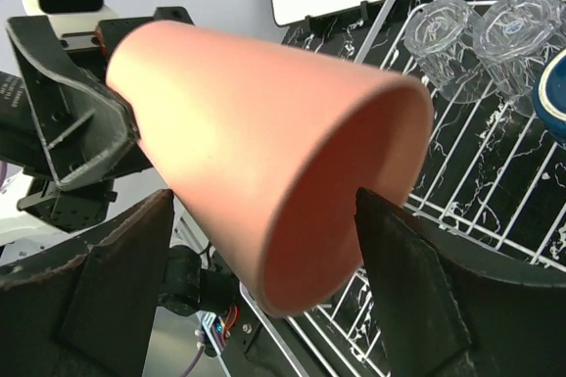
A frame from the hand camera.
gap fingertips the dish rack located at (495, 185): 32.4 centimetres
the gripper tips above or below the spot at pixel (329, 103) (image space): below
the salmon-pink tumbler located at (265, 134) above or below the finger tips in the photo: above
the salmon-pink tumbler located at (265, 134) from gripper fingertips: 5.2 centimetres
